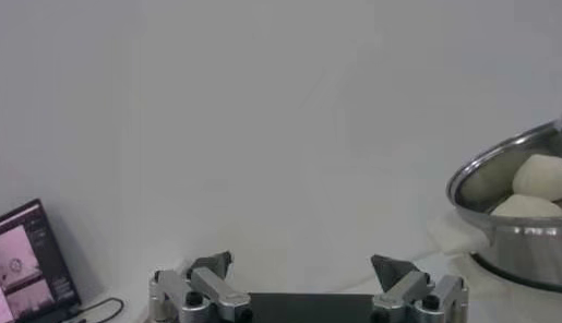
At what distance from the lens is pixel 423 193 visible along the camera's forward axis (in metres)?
0.719

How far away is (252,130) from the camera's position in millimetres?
736

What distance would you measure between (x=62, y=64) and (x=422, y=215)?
31.87 inches

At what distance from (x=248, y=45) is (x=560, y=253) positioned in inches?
23.54

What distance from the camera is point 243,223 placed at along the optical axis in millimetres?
770

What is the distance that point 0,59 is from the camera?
771 mm

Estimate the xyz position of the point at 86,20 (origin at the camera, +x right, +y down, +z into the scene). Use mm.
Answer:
(-393, -285, 738)

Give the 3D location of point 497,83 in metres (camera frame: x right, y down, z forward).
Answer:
(0.408, -0.147, 0.668)

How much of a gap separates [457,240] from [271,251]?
46.5 cm

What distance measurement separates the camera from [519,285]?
0.334m

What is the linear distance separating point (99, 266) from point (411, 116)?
0.758 metres

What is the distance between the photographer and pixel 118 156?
77.7 cm

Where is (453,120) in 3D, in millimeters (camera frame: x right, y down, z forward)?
(335, -79, 689)

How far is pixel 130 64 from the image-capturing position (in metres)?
0.743

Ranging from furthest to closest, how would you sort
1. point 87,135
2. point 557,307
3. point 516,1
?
1. point 87,135
2. point 516,1
3. point 557,307

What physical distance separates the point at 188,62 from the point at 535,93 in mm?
671

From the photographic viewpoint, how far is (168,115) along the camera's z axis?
2.464ft

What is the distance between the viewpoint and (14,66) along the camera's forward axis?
77.0 cm

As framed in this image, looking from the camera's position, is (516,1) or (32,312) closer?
(516,1)

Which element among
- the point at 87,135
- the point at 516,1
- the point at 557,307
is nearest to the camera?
the point at 557,307

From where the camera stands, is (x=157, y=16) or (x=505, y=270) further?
(x=157, y=16)

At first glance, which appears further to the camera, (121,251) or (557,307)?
(121,251)

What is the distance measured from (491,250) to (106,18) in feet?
2.552
